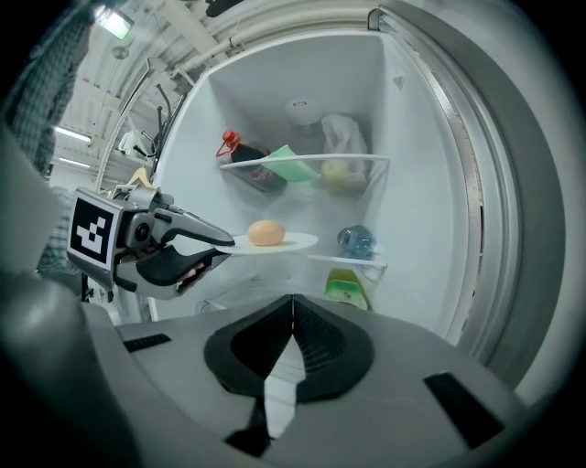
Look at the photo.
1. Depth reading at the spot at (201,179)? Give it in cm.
28.7 centimetres.
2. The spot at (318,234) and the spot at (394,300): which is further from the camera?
The spot at (318,234).
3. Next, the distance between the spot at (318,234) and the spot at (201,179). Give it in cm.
41.8 centimetres.
